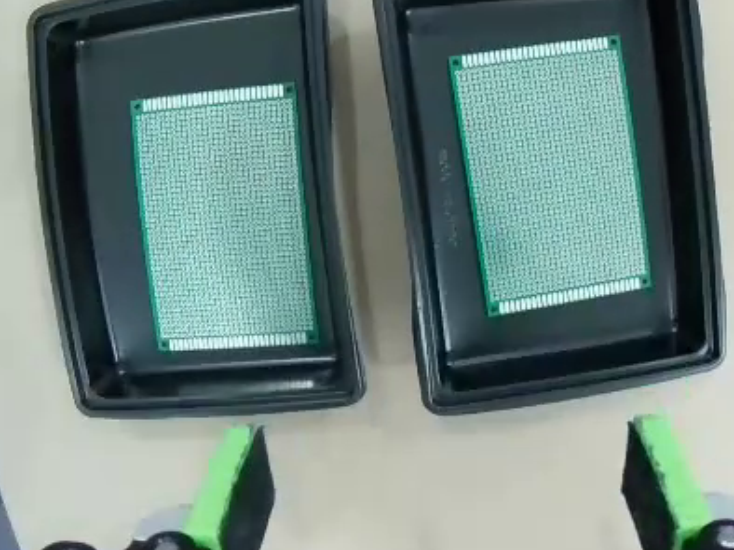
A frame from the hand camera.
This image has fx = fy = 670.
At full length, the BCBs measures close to 119 mm.
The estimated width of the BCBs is 79 mm.
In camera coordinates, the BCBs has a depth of 302 mm.
